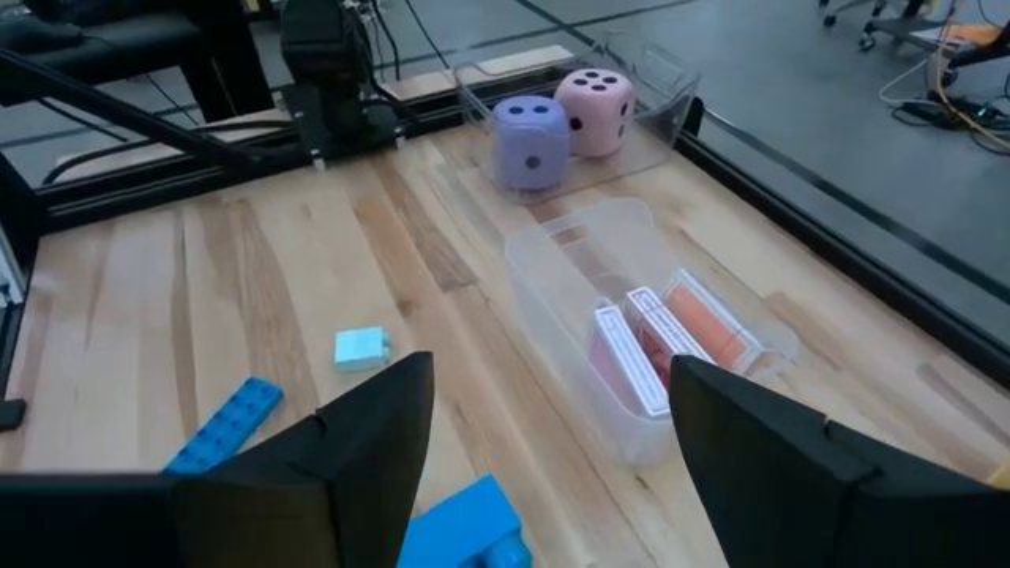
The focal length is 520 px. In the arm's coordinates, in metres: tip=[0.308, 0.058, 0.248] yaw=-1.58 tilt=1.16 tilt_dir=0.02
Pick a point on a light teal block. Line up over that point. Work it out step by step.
Light teal block: pixel (363, 352)
Where the gripper would land: below the image
Offset right in the image ≈ -0.140 m
Offset up in the image ≈ 0.201 m
Image right, in the arm's axes = (cos(yaw), sin(yaw)) = (cos(-1.58), sin(-1.58)) = (-0.009, -1.000)
Image up, in the arm's axes = (-sin(yaw), cos(yaw)) = (1.000, -0.009)
Move = offset right × image right + offset up × image up = -0.140 × (-0.009, -1.000) + 0.201 × (1.000, -0.009) = (0.202, 0.138) m
Target = tip + move = (0.308, 0.058) + (0.202, 0.138) = (0.510, 0.196) m
Length of the move = √(0.202² + 0.138²) = 0.245 m
Lined up before the move (within 0.02 m)? 0.245 ≥ 0.02, so no
